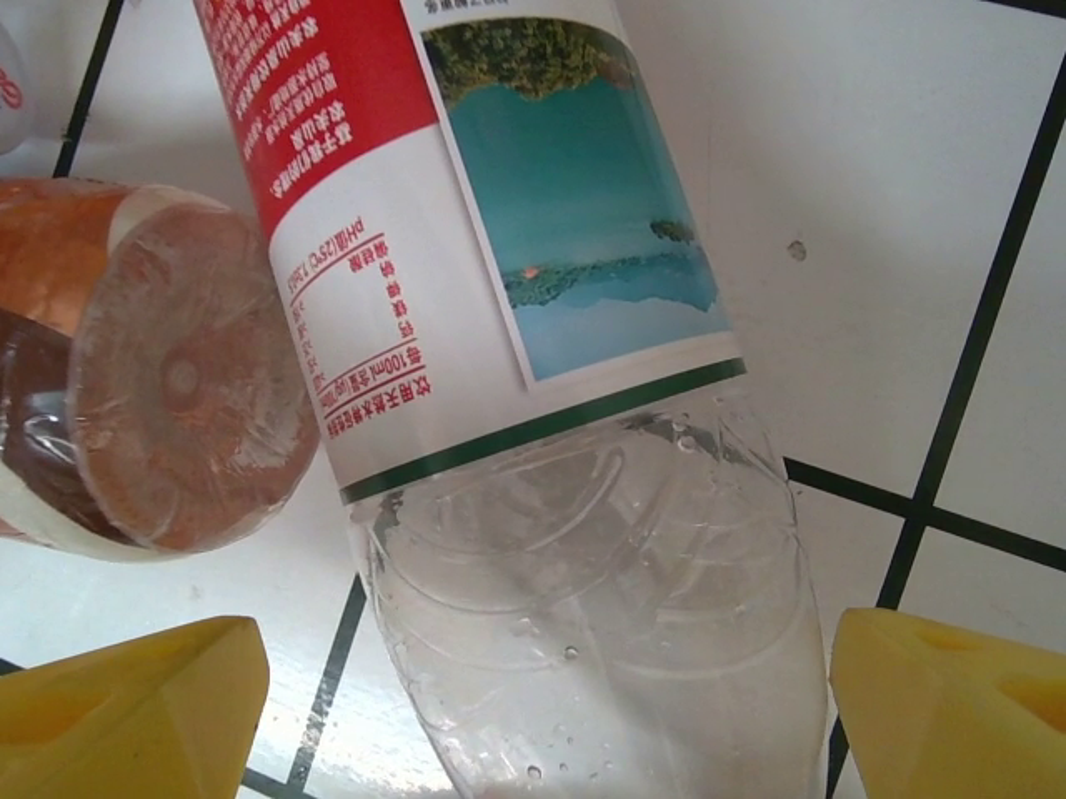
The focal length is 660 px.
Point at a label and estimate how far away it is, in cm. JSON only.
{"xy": [493, 270], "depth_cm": 7.2}
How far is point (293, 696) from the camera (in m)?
0.140
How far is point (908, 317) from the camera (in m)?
0.126
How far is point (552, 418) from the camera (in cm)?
7.1
